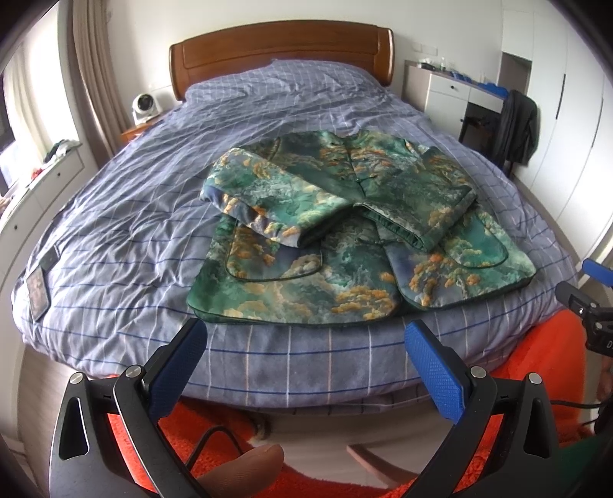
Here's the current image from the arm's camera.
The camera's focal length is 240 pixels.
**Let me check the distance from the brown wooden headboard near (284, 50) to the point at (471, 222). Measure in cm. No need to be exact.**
Around 184 centimetres

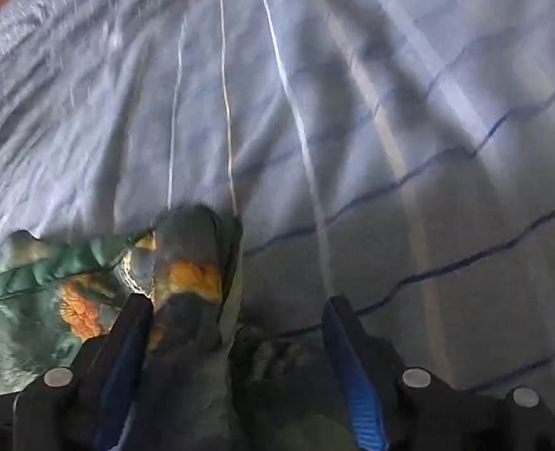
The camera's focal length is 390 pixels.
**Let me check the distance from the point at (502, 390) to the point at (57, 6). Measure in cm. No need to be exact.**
Around 142 centimetres

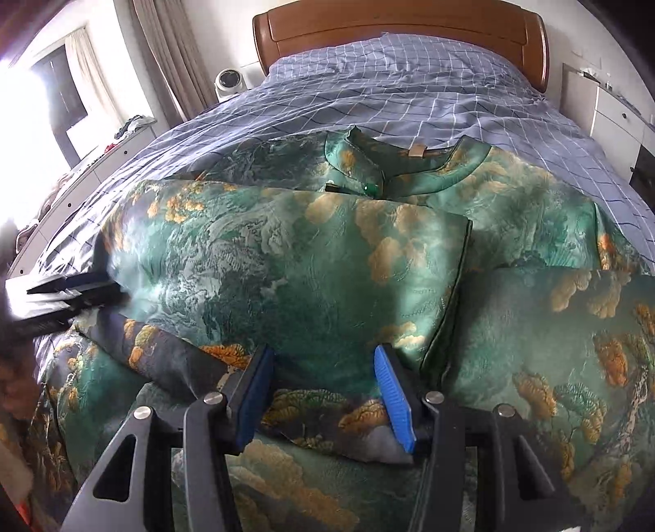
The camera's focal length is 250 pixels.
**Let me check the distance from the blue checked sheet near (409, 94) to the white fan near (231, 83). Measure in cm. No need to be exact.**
Around 176 centimetres

